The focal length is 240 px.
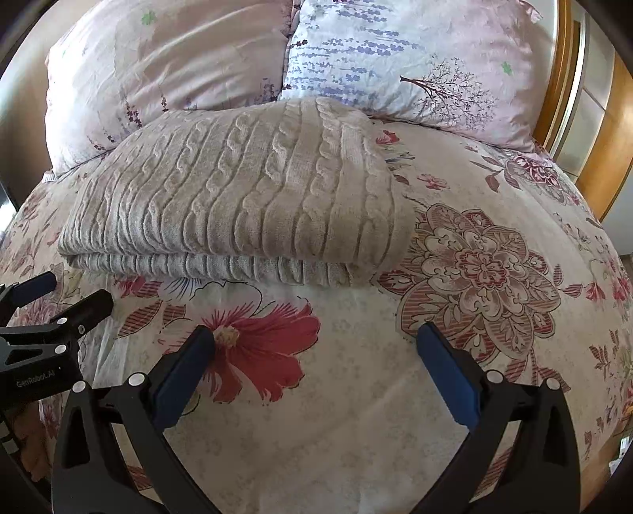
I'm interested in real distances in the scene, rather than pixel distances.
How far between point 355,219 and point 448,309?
72 millimetres

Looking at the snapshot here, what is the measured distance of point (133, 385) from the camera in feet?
0.18

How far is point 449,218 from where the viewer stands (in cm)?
16.2

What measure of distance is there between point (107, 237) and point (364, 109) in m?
0.30

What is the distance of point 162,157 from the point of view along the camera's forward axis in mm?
120

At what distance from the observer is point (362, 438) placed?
7.3cm

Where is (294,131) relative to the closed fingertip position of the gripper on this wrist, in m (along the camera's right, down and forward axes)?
(-0.015, -0.113, 0.004)

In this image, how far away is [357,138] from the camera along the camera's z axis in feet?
0.43

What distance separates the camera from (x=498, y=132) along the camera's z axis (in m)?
0.23

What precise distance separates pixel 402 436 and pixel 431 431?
1.3 centimetres

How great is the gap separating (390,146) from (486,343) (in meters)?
0.21

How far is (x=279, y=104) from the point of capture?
163 mm

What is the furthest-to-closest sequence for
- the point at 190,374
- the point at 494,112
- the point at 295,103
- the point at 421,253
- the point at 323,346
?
the point at 494,112 > the point at 295,103 > the point at 421,253 > the point at 323,346 > the point at 190,374

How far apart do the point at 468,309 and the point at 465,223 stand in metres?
0.08

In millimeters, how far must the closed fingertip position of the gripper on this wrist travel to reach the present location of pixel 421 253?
75

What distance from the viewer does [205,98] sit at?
0.25 m

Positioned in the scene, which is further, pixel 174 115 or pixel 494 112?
pixel 494 112

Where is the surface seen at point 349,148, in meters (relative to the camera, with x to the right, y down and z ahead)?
(0.019, -0.061, 0.125)

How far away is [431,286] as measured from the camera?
0.12 metres

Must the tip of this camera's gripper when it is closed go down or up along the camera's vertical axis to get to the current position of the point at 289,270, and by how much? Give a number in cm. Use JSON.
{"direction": "up", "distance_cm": 3.0}

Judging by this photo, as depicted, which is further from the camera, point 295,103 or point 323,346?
point 295,103

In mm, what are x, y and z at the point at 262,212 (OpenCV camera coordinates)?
(-22, -18, 96)

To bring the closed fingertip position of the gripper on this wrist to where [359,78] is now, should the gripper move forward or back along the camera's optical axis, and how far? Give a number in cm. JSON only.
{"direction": "forward", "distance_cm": 10.1}

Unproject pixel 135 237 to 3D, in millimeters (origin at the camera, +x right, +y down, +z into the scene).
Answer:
(-94, -10, 100)

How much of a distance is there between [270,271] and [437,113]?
29.0 centimetres

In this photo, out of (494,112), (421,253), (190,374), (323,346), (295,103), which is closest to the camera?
(190,374)

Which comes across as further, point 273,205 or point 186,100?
point 186,100
